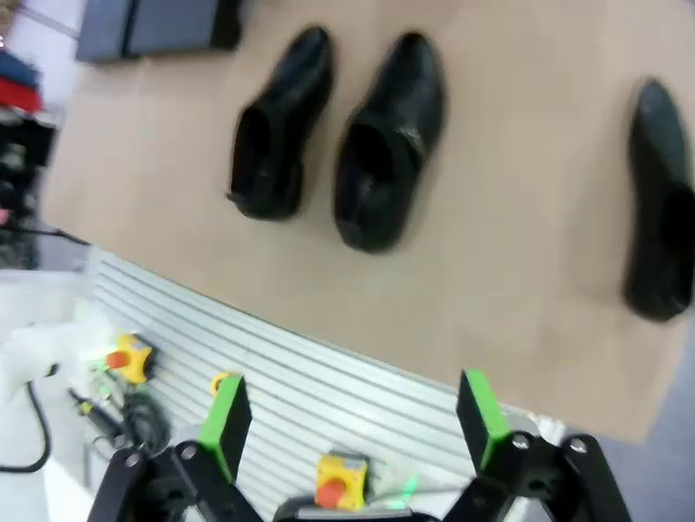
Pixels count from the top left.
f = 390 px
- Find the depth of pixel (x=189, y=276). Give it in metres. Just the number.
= 0.552
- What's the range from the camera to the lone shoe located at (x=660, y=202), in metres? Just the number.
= 0.281
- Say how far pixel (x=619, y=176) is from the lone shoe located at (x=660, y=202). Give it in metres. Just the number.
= 0.097
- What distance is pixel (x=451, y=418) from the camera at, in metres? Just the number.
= 0.552
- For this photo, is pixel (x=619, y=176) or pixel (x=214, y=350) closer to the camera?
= pixel (x=619, y=176)
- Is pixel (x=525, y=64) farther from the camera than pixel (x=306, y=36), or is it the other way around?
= pixel (x=306, y=36)
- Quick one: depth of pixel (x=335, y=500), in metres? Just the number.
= 0.506
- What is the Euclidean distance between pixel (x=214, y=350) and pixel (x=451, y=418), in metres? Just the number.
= 0.437
